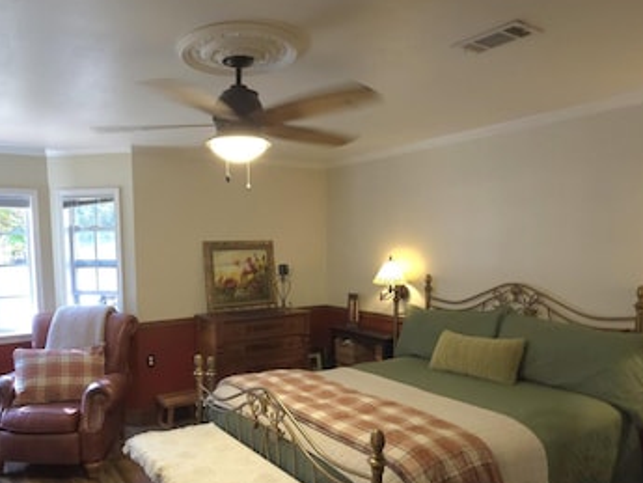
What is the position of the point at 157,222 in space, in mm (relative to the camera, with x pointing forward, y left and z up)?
(4574, 1528, 155)

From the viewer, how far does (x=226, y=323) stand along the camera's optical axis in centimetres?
450

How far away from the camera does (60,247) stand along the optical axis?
14.9ft

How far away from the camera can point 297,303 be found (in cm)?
554

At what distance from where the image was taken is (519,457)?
2.43 m

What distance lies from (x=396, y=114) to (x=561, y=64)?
110 centimetres

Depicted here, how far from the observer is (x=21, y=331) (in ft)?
14.2

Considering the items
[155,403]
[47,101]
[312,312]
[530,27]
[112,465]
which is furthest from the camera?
[312,312]

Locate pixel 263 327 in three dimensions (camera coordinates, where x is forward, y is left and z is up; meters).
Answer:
(4.72, 0.57, -0.83)

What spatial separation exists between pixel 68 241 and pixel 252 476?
3.32m

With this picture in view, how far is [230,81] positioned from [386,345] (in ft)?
9.31

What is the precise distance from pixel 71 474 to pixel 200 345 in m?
1.62

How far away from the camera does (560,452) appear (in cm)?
263

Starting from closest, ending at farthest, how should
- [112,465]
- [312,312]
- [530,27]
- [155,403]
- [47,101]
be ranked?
[530,27] → [47,101] → [112,465] → [155,403] → [312,312]

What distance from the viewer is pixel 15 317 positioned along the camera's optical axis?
4.36m

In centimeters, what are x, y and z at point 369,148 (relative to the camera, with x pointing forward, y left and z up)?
(500, -40, 83)

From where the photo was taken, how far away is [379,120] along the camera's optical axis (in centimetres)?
385

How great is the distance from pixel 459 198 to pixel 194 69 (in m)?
2.67

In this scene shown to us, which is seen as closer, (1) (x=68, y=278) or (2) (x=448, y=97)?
(2) (x=448, y=97)

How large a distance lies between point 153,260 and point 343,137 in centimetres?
248

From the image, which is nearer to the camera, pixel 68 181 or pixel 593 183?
pixel 593 183

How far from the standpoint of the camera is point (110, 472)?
346 cm

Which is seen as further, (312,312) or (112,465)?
(312,312)
